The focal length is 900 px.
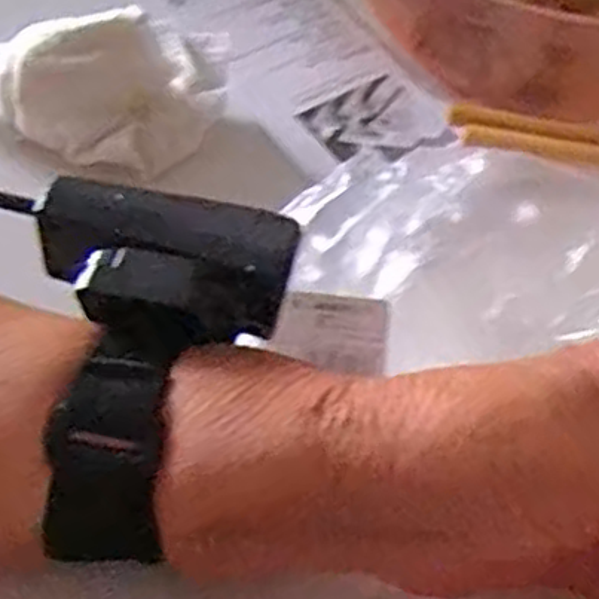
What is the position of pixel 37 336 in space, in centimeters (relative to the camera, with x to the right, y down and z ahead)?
(-6.7, 1.0, 23.2)

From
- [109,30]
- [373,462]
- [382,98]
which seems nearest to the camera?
[373,462]

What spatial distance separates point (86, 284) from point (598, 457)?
13.5 centimetres

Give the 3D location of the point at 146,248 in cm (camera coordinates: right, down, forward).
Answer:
(-3.9, -1.3, 23.4)

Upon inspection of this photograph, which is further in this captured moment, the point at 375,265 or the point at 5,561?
the point at 375,265

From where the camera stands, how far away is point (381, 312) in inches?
10.82

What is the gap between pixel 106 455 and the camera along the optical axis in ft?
0.724

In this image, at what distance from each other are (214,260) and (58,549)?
0.085m

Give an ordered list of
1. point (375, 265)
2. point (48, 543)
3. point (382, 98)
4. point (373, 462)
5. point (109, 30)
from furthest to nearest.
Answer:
point (382, 98), point (109, 30), point (375, 265), point (48, 543), point (373, 462)

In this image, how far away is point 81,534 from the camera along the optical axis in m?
0.228

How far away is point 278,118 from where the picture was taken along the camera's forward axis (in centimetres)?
37.5

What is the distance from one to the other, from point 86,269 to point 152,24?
151mm

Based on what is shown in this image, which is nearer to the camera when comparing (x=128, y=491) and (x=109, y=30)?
(x=128, y=491)

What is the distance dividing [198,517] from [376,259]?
0.357ft

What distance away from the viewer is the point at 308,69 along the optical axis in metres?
0.391

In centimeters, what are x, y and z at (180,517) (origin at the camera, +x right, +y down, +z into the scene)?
(-3.0, 5.5, 22.3)

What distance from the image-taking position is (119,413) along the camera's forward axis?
223 millimetres

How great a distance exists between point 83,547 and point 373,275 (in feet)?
0.399

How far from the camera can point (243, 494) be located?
8.55 inches

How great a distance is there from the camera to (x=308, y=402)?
21.7cm

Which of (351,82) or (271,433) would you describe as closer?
(271,433)

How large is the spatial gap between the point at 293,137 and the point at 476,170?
11.4 centimetres

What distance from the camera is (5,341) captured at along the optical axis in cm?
23.0
